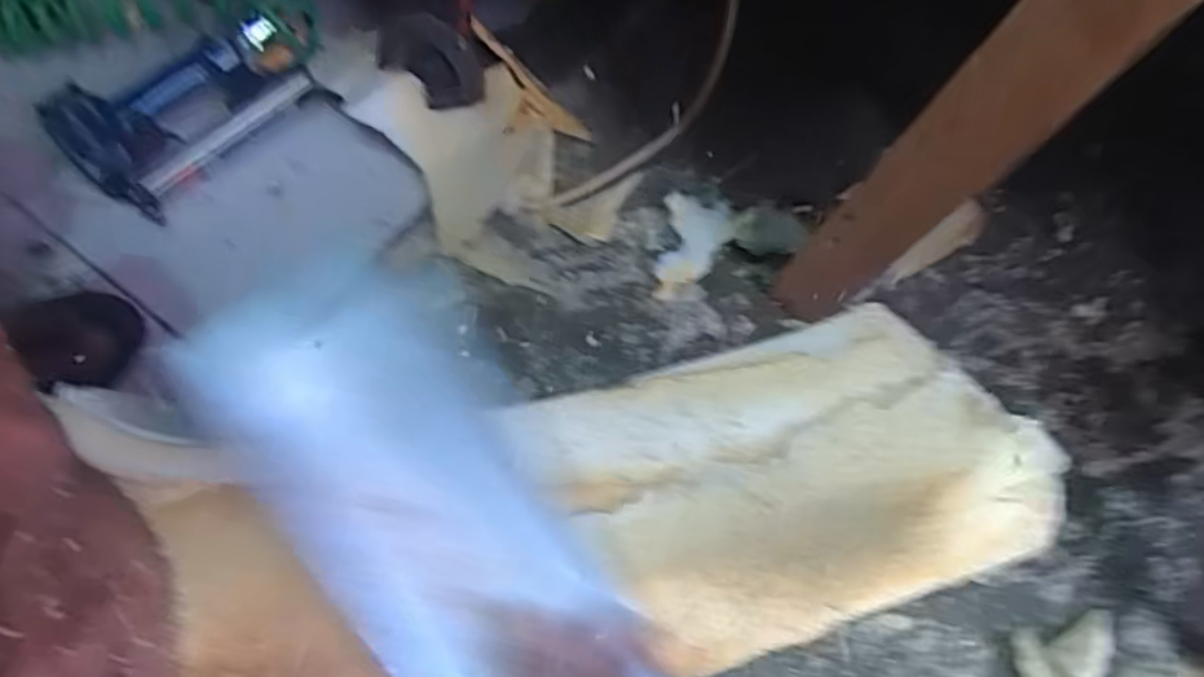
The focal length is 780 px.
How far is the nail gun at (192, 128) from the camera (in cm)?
69.5
